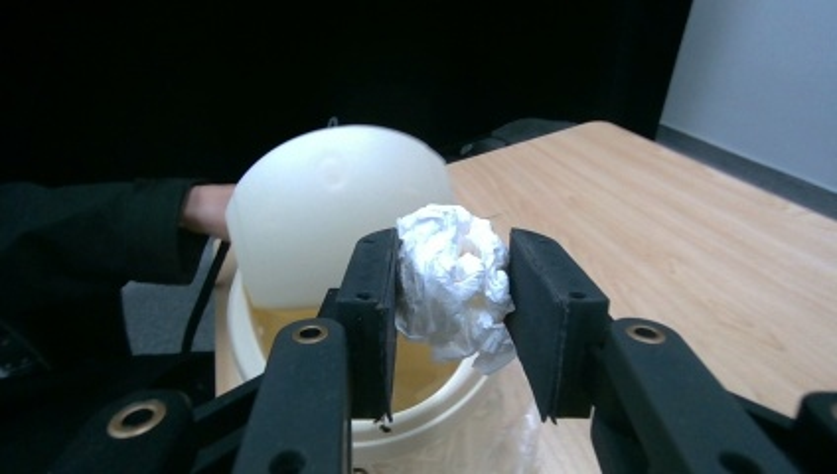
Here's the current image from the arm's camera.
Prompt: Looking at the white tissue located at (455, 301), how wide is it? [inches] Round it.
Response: Approximately 1 inch

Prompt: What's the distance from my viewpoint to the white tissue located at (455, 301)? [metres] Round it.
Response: Approximately 0.09 metres

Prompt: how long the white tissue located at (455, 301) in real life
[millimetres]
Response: Approximately 37 millimetres

